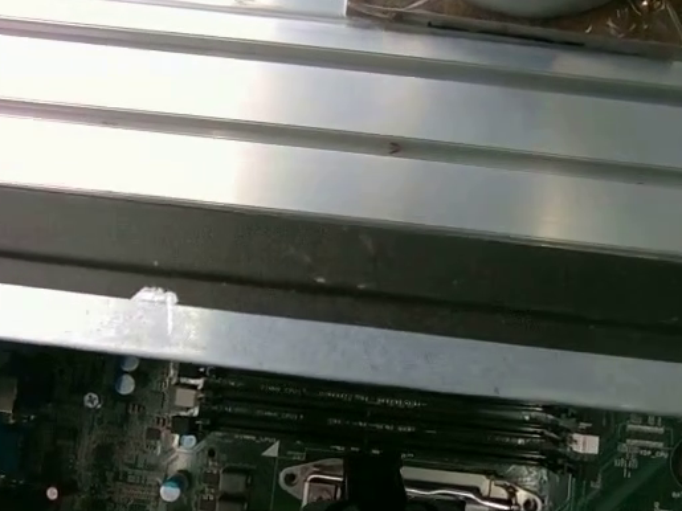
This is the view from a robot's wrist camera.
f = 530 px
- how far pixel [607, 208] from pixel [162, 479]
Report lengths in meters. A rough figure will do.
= 0.23
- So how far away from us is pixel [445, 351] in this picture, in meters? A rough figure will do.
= 0.06
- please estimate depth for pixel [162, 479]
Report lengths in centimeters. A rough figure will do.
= 20
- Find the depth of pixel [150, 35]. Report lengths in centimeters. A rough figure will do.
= 25
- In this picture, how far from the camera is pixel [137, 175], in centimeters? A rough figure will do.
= 24
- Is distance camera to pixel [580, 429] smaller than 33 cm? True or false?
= True
